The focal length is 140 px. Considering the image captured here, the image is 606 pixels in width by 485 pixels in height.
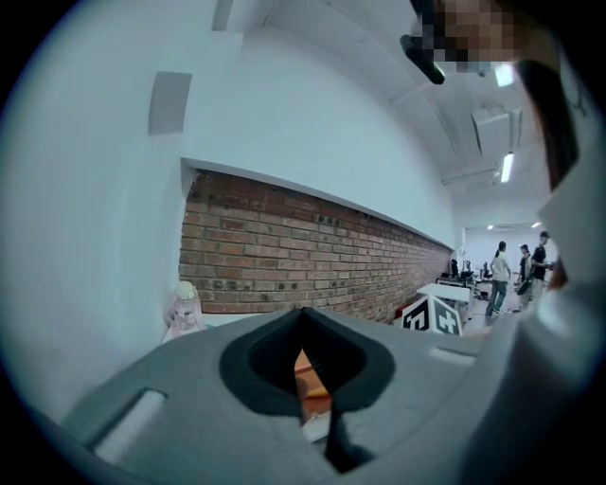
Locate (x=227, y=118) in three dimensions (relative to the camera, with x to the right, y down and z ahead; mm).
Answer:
(-329, -538, 474)

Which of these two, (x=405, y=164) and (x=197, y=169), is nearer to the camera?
(x=197, y=169)

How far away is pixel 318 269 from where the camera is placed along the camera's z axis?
87.0cm

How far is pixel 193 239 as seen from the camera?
56.1 centimetres

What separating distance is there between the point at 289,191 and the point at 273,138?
0.951 feet

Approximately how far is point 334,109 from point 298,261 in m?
1.056

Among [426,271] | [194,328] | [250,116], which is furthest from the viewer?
[426,271]

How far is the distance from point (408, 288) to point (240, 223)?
6.524 ft

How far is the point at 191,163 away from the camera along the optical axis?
1.514 ft

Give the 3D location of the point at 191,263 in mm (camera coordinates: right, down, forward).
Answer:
(-506, 106, 556)

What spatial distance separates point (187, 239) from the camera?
1.795 ft

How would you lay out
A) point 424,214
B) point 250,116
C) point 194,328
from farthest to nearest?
point 424,214
point 250,116
point 194,328

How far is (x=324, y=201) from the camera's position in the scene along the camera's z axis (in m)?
0.890

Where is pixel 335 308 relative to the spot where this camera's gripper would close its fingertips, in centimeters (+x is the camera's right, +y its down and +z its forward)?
(22.7, 42.4, 82.9)

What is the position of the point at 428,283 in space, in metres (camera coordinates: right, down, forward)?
(2.231, 0.763, 1.993)

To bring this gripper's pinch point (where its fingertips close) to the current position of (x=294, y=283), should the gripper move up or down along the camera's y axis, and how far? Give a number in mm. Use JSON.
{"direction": "down", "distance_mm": 193}

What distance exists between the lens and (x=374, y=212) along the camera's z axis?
3.151 ft

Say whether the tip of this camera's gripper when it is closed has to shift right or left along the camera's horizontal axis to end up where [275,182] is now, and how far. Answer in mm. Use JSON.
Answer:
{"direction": "left", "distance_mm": 138}

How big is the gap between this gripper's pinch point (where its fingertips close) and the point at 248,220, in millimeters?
651

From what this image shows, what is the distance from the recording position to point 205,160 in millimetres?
454

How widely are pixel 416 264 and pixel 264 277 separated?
1960 mm

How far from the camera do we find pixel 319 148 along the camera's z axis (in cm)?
69.8

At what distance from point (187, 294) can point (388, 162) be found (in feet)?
5.236

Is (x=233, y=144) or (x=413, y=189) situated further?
(x=413, y=189)

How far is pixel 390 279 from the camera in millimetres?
1282

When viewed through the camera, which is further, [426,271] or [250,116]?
[426,271]

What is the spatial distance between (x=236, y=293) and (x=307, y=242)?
0.471m
